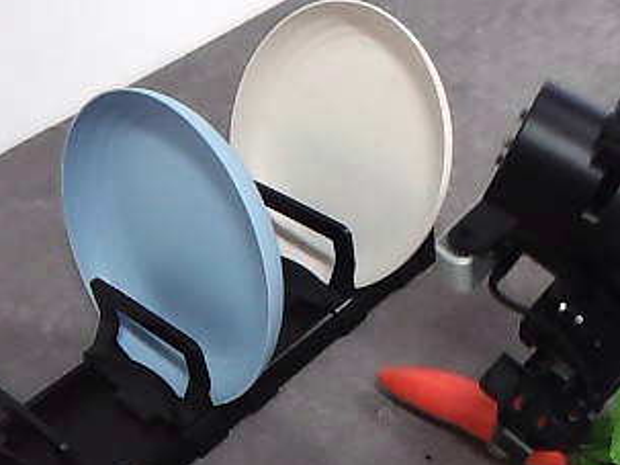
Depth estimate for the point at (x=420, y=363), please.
approx. 630 millimeters

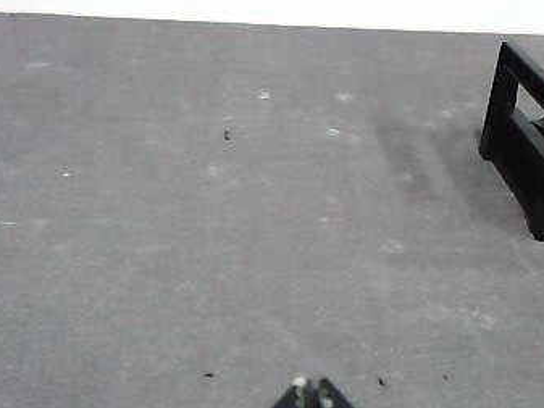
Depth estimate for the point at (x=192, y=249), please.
approx. 390 millimeters

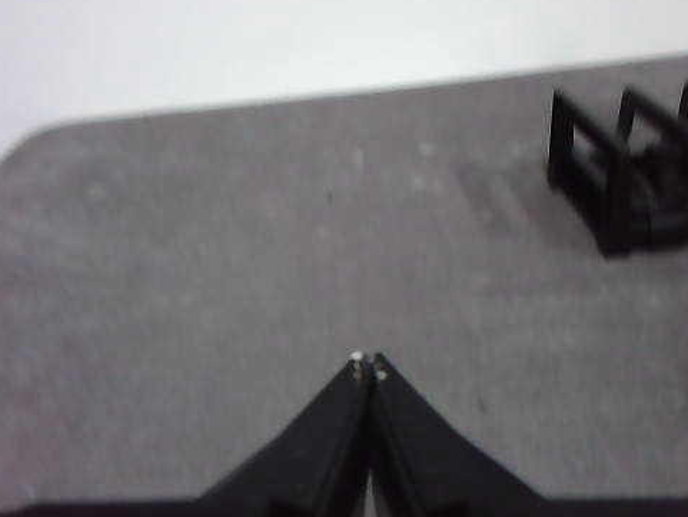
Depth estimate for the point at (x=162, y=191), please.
approx. 584 millimeters

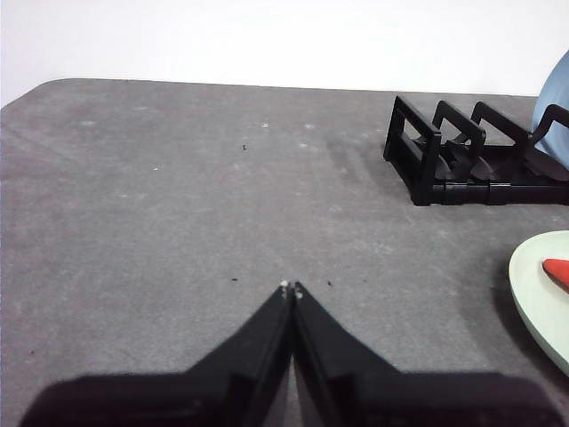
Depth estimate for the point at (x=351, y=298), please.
approx. 300 millimeters

